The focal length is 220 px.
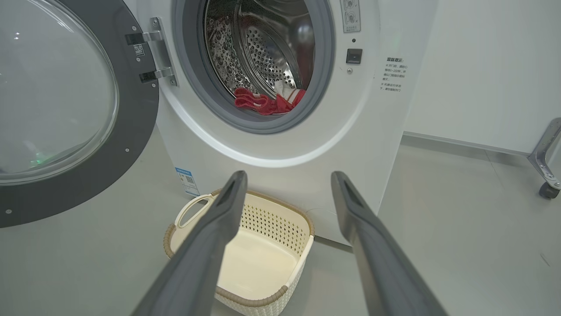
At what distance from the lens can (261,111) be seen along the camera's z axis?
48.0 cm

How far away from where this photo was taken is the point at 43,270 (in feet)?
1.621

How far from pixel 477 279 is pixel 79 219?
3.469 feet

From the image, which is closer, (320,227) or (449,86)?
(320,227)

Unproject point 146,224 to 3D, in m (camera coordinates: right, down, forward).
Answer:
(-0.376, 0.193, 0.606)

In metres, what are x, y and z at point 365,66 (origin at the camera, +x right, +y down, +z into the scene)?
(0.119, -0.125, 0.298)

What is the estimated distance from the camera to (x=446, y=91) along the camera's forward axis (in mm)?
731

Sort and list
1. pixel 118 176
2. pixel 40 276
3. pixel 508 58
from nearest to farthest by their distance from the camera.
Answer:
pixel 118 176 < pixel 40 276 < pixel 508 58

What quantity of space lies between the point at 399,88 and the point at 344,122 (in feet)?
0.307

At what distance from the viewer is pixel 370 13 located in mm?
262

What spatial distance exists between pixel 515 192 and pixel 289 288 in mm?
823

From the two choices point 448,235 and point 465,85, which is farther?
point 465,85

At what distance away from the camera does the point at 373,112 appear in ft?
1.035

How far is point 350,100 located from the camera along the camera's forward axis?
333mm

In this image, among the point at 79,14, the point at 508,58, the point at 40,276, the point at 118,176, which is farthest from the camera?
the point at 508,58

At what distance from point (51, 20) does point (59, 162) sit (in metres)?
0.199

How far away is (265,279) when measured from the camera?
1.533 feet

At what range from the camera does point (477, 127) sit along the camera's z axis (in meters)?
0.756

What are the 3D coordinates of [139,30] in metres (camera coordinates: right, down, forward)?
(-0.245, -0.221, 0.371)

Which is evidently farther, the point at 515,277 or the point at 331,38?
the point at 515,277

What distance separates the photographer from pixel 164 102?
1.570ft

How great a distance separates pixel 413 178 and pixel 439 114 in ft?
0.882

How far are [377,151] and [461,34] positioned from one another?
60.6cm
